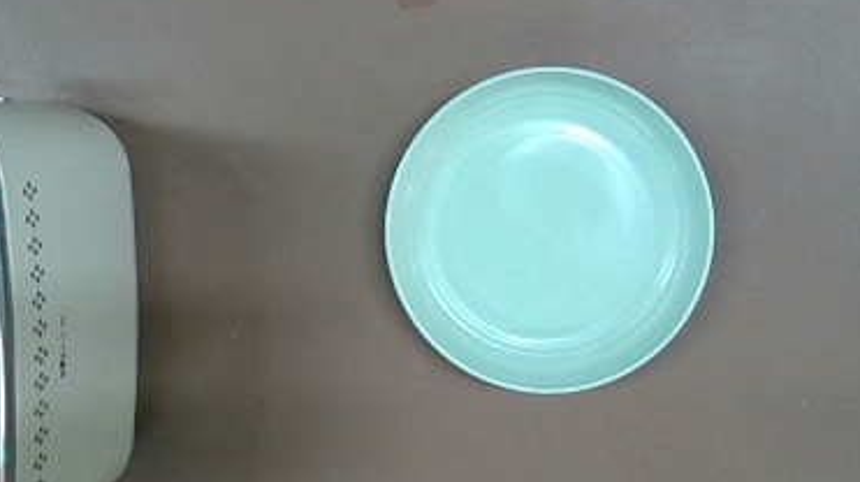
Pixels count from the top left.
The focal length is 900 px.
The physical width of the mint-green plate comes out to 19.8 centimetres.
